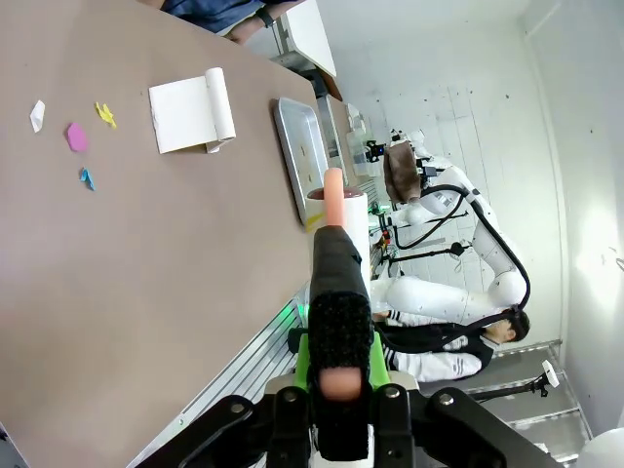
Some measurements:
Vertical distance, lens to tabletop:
13 in.
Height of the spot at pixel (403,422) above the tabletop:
13 in.
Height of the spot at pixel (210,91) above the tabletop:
3 in.
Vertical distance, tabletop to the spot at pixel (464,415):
14 in.
